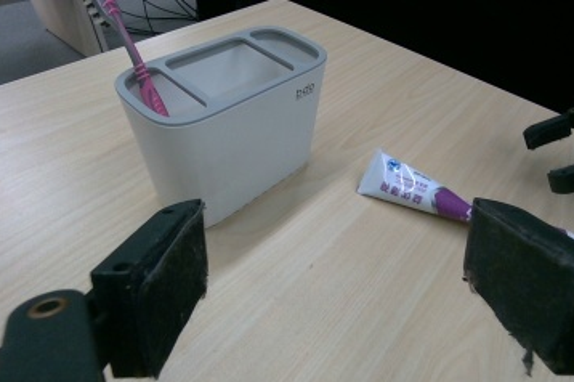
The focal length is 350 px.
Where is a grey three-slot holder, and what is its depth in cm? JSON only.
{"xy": [228, 130], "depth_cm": 23.2}
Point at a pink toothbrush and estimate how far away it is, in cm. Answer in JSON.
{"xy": [151, 93], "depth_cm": 23.6}
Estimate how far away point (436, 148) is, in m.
0.397
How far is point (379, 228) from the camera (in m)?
0.308
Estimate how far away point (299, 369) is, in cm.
22.3
